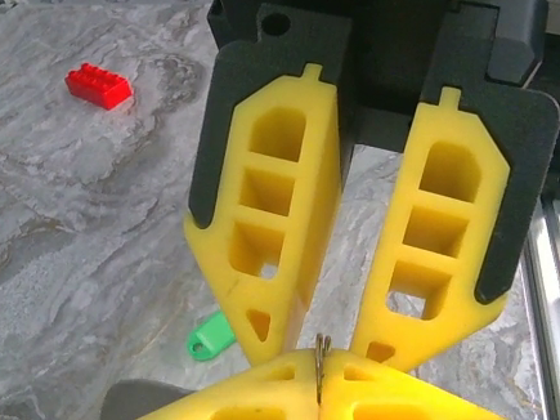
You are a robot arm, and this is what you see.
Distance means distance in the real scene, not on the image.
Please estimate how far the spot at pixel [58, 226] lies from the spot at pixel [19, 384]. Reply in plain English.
The vector from the spot at pixel [58, 226] to the spot at pixel [19, 384] has a length of 5.1 inches.
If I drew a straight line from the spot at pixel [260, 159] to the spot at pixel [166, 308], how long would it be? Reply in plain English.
A straight line from the spot at pixel [260, 159] to the spot at pixel [166, 308] would be 10.0 inches long.
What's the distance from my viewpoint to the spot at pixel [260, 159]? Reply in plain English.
The camera sees the spot at pixel [260, 159] at a depth of 4.0 inches.
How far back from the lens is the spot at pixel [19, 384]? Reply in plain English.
The distance from the camera to the spot at pixel [19, 384] comes out to 12.3 inches.
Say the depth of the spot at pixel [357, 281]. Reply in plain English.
In camera coordinates, the spot at pixel [357, 281] has a depth of 13.0 inches.
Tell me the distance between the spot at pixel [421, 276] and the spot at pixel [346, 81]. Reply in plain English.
The spot at pixel [421, 276] and the spot at pixel [346, 81] are 1.8 inches apart.
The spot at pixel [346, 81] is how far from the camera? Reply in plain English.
Looking through the camera, the spot at pixel [346, 81] is about 4.3 inches away.
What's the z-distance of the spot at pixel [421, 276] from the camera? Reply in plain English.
The estimated depth of the spot at pixel [421, 276] from the camera is 3.8 inches.
